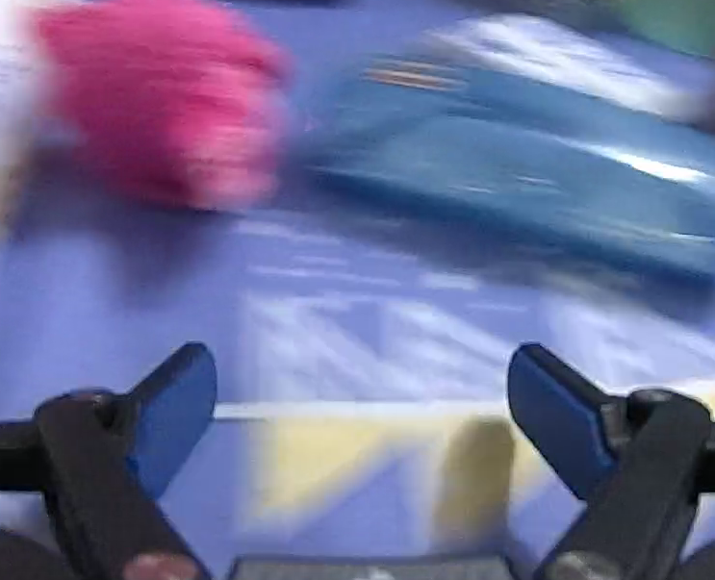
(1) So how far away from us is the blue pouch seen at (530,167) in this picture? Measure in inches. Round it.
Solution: 8 inches
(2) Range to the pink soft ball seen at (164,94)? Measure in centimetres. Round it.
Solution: 17 centimetres
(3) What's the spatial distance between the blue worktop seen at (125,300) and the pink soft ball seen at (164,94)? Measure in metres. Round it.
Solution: 0.05 metres
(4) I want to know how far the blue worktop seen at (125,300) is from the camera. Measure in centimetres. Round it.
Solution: 17 centimetres
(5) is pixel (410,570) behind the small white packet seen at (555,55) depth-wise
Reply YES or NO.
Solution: NO
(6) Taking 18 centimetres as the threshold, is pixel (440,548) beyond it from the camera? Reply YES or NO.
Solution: NO
